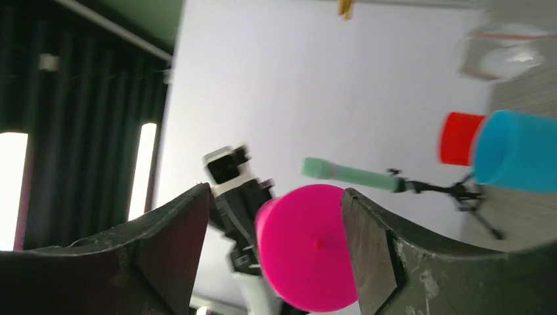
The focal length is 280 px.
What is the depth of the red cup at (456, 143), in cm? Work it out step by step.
True size: about 8.2 cm
Opposite edges: (450, 164), (466, 113)
Apparent size = sqrt((466 - 450)^2 + (164 - 113)^2) = 53 px
Distance = focal length * true size / apparent size = 280 * 8.2 / 53 = 43.3 cm
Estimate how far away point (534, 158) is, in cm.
26.0
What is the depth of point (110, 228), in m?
2.221
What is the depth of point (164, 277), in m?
0.090
